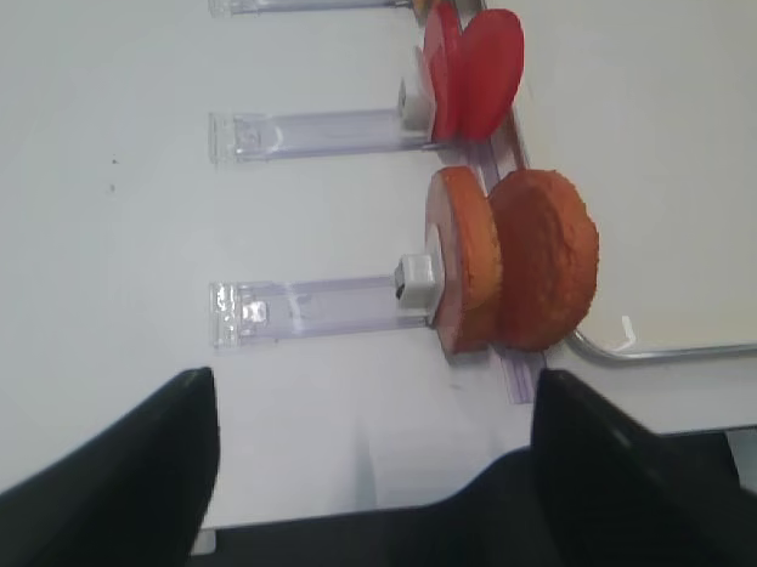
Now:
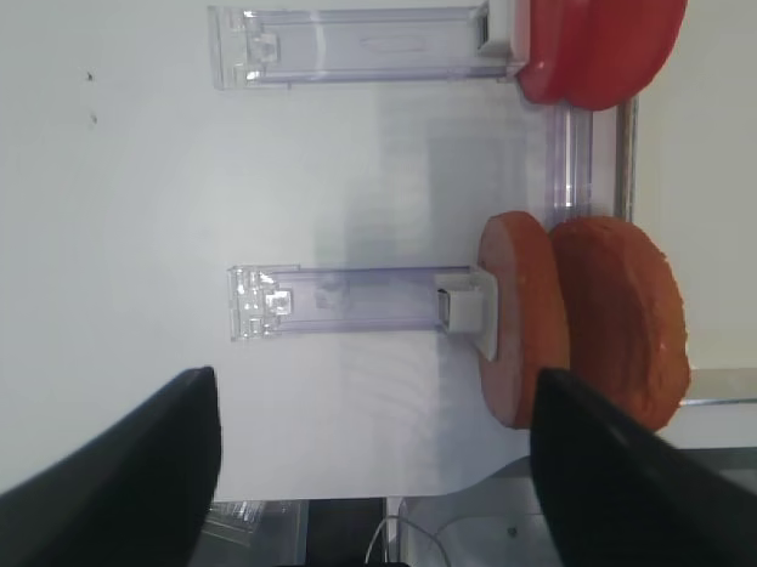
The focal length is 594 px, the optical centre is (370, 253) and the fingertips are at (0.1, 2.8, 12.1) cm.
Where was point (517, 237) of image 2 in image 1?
[450, 180]
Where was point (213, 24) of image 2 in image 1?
[211, 124]
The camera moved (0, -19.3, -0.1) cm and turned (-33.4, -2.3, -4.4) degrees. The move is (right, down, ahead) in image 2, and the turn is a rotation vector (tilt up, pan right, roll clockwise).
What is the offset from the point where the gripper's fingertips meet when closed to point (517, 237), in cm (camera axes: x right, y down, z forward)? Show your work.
Match in image 1: (450, 180)
Lens distortion: small
Corrected for the turn = (450, 180) rotated by (33.4, 2.3, 4.4) degrees = (526, -244)
Parallax in y = -244 − 237 = -481 px
Pixels from centre = -244 − 253 = -497 px
Depth = (focal length × move down − pixels from centre × move ahead) ÷ parallax = (594 × (-19.3) − (-497) × (-0.1)) ÷ (-481) = (-11464.2 − 49.7) ÷ (-481) = -11513.9 ÷ (-481) = 23.9 cm
Right of the camera = (x − centre x) × depth ÷ focal length = (517 − 370) × 23.9 ÷ 594 = 5.9 cm
Down from the camera = (y − centre y) × depth ÷ focal length = (237 − 253) × 23.9 ÷ 594 = -0.6 cm
Offset = (right, down, depth) − fingertips = (5.9, -0.6, 23.9) − (0.1, 2.8, 12.1) = (5.8, -3.4, 11.8) cm
If I closed now, would that point be between the fingertips? no
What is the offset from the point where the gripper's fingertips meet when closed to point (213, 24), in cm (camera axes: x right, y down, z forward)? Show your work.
Match in image 1: (211, 124)
Lens distortion: small
Corrected for the turn = (211, 124) rotated by (33.4, 2.3, 4.4) degrees = (210, -368)
Parallax in y = -368 − 24 = -392 px
Pixels from centre = -368 − 253 = -621 px
Depth = (focal length × move down − pixels from centre × move ahead) ÷ parallax = (594 × (-19.3) − (-621) × (-0.1)) ÷ (-392) = (-11464.2 − 62.1) ÷ (-392) = -11526.3 ÷ (-392) = 29.4 cm
Right of the camera = (x − centre x) × depth ÷ focal length = (213 − 370) × 29.4 ÷ 594 = -7.8 cm
Down from the camera = (y − centre y) × depth ÷ focal length = (24 − 253) × 29.4 ÷ 594 = -11.3 cm
Offset = (right, down, depth) − fingertips = (-7.8, -11.3, 29.4) − (0.1, 2.8, 12.1) = (-7.9, -14.1, 17.3) cm
If I closed now, would that point be between the fingertips? no
